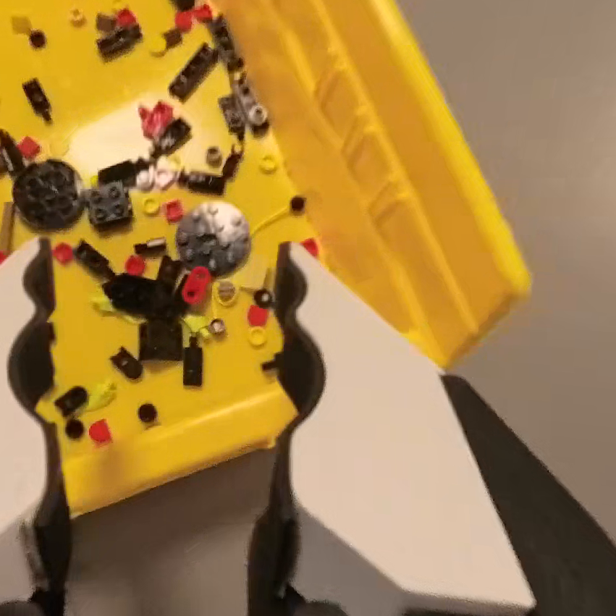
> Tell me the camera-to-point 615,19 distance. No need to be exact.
12 in.
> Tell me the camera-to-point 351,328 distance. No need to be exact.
4 in.
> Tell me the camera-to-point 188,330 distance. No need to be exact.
9 in.
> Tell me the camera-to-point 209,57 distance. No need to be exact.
10 in.
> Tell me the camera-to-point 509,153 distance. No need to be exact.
11 in.
